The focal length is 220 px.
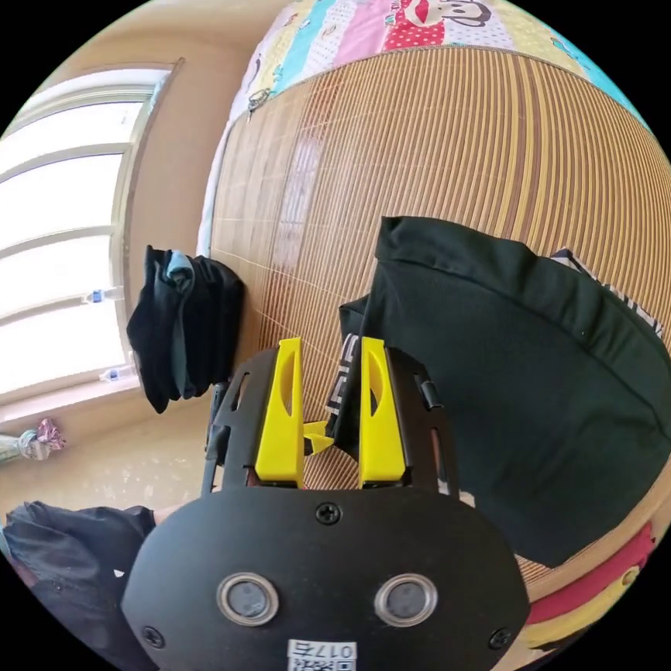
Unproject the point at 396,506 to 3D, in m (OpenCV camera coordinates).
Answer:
(0.016, 0.043, 0.043)

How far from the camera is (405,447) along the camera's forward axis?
0.065m

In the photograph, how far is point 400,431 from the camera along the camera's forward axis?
0.231 ft

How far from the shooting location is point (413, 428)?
0.071 meters

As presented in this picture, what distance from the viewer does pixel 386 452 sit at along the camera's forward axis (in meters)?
0.064

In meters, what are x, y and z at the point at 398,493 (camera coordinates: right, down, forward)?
(0.017, 0.041, 0.046)

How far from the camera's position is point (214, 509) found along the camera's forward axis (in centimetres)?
3.9

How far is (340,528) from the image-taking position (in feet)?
0.128

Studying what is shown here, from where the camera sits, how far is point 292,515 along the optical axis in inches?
1.62

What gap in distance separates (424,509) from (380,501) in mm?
12

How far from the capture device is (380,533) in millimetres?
38

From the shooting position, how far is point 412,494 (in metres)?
0.046

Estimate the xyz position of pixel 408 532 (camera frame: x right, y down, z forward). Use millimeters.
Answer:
(18, 47, 37)
